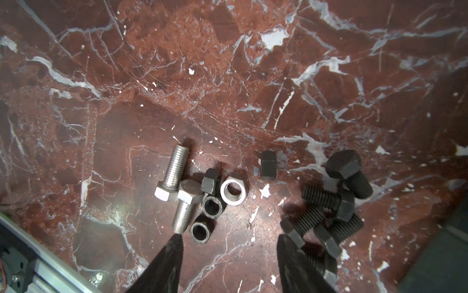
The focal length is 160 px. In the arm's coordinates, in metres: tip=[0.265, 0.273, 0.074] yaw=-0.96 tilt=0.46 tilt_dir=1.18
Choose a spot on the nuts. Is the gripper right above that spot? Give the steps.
Nuts: pixel (212, 205)
Going straight down, the gripper lands at: (247, 198)
Error right in the picture ~ -0.033 m
Error up in the picture ~ -0.009 m
Picture right, in the arm's axes = (cos(yaw), sin(yaw)) = (cos(-0.96), sin(-0.96)) = (0.574, -0.819)
Picture up, in the arm's axes = (-sin(yaw), cos(yaw)) = (0.819, 0.574)
Move = error right * picture right + error up * picture up = -0.033 * (0.574, -0.819) + (-0.009) * (0.819, 0.574) = (-0.026, 0.022) m
Target = tip + move = (0.265, 0.273) + (-0.026, 0.022) = (0.239, 0.295) m
Distance to move = sqrt((-0.026)**2 + 0.022**2) = 0.034 m
Lined up (within 0.02 m)? 0.034 >= 0.02, so no
